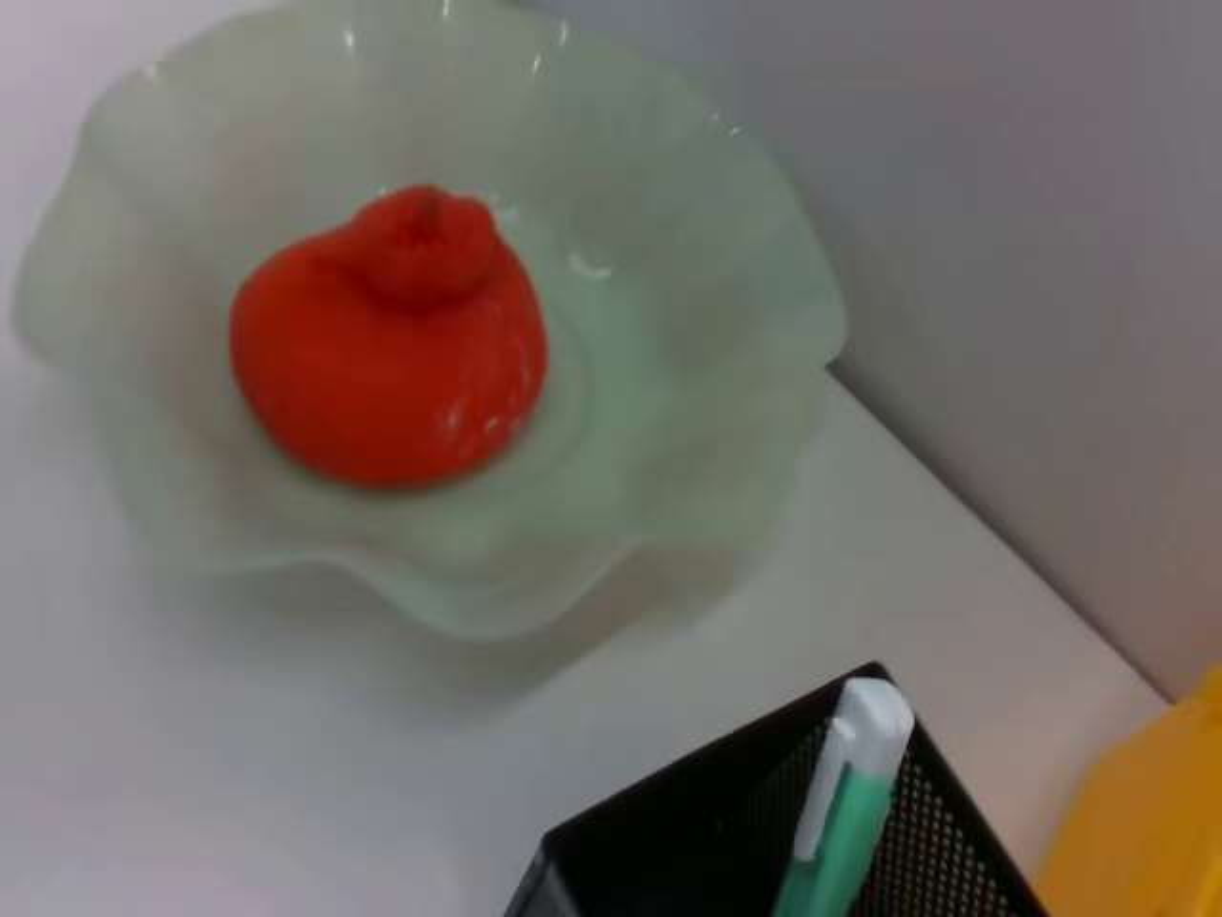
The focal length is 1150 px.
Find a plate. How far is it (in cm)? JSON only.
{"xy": [764, 308], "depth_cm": 35.0}
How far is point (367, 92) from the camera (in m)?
0.368
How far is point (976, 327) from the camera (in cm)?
34.4
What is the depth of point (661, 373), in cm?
37.0
